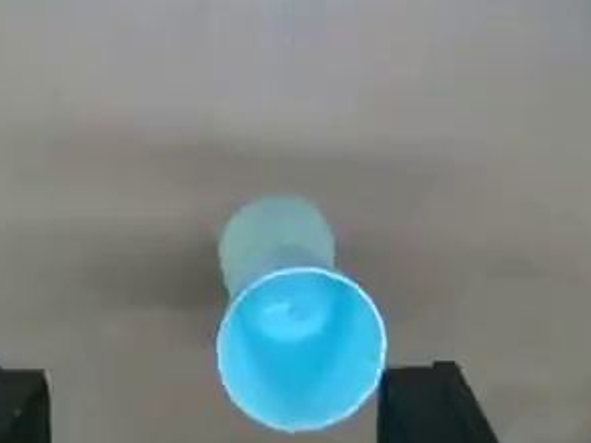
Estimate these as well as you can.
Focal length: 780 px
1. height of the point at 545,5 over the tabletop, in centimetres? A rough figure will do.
0
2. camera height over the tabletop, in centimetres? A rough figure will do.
49
